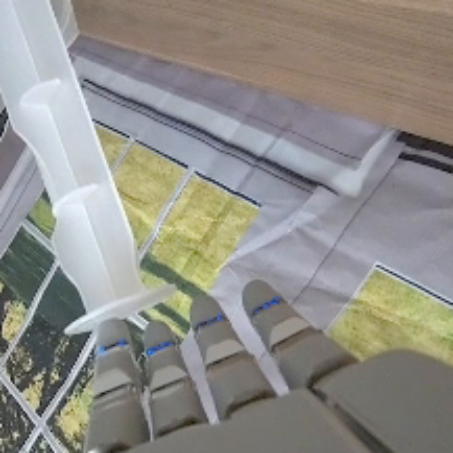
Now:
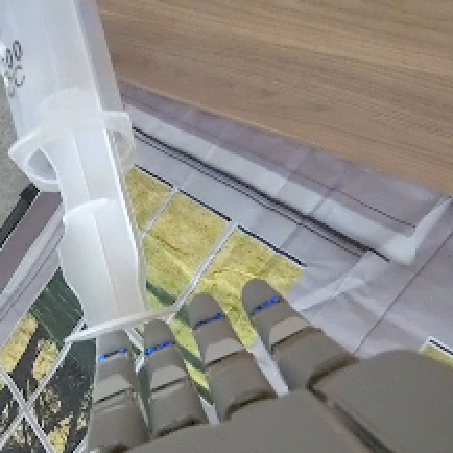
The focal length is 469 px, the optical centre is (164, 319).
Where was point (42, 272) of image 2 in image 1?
[4, 234]
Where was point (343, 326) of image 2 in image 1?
[297, 260]
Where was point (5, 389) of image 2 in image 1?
out of view
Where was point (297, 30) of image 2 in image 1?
out of view
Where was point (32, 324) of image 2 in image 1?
out of view
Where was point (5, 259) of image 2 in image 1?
out of view
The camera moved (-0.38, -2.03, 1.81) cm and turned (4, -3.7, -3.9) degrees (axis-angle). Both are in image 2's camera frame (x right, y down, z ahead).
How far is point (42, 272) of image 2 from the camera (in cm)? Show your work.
Match in image 1: (4, 234)
Lens distortion: small, but non-square pixels can throw off triangulation
Depth ≈ 82.1 cm
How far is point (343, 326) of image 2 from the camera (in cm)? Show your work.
Match in image 1: (297, 260)
Lens distortion: small, but non-square pixels can throw off triangulation
Depth ≈ 49.0 cm
